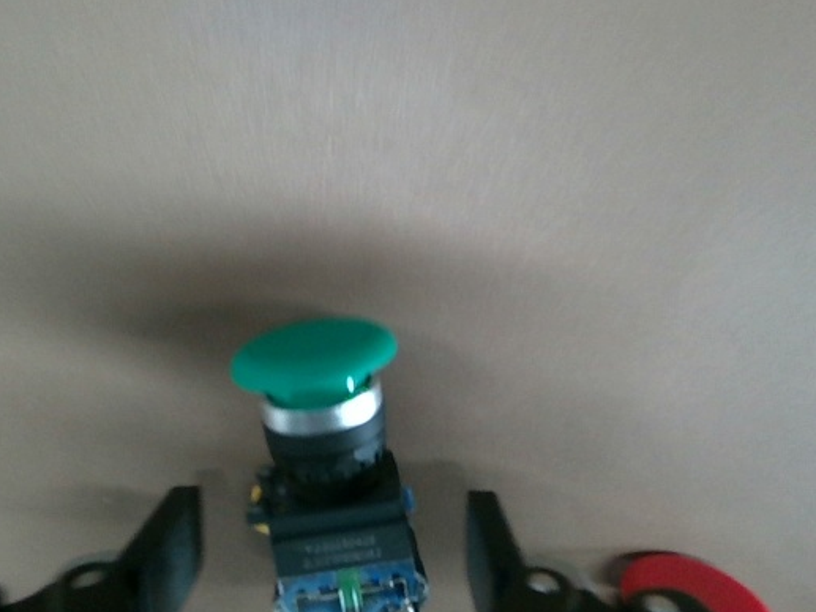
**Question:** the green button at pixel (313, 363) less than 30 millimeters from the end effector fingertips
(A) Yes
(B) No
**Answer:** (B)

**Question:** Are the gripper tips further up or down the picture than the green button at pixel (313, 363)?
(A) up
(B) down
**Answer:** (B)

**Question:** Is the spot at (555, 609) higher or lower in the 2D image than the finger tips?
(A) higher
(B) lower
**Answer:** (B)

